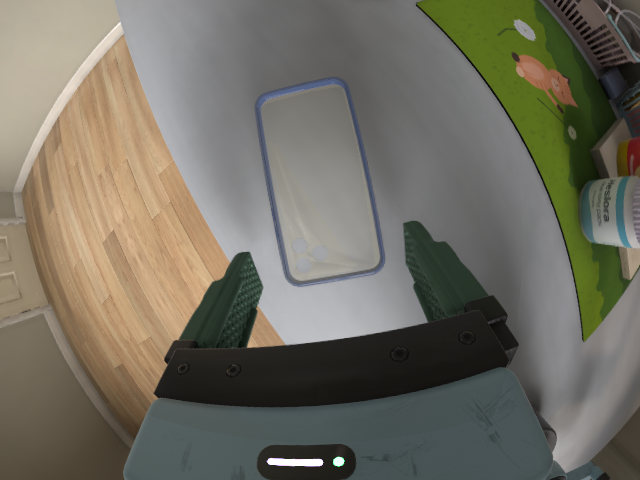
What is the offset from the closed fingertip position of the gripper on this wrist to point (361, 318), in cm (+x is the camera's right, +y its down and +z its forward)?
(2.6, 4.9, 3.5)

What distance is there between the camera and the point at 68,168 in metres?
1.074

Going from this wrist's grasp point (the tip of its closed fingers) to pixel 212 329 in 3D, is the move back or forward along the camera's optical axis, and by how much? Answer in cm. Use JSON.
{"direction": "back", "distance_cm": 6.0}

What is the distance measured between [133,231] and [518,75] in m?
1.416

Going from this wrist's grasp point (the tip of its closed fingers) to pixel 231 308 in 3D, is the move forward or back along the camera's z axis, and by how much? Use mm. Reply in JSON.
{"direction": "back", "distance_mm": 44}

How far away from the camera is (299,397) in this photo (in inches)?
1.99

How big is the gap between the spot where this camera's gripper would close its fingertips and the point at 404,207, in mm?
70

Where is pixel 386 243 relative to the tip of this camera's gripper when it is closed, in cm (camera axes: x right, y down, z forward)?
(4.3, -0.8, 2.9)

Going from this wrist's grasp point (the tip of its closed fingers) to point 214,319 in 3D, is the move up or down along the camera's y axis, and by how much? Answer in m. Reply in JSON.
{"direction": "down", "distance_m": 0.023}

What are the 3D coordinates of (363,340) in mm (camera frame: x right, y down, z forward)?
(11, 26, 62)

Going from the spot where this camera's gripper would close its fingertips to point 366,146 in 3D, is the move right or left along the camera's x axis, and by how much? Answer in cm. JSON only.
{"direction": "right", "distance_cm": 2.9}

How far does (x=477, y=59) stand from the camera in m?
0.157

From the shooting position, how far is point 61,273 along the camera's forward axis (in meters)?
1.149

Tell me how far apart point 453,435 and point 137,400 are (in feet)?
6.374

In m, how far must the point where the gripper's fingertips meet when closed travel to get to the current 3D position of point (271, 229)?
0.058

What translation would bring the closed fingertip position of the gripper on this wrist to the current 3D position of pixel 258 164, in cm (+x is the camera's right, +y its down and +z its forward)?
(-5.2, -6.8, 3.3)

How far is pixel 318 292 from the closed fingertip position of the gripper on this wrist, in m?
0.047

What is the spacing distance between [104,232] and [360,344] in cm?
155.5

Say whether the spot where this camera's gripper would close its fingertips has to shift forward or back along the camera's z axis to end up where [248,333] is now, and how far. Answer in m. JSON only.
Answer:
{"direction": "back", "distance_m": 0.032}

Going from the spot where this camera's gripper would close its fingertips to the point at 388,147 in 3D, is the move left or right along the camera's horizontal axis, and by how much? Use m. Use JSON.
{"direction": "right", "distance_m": 0.045}
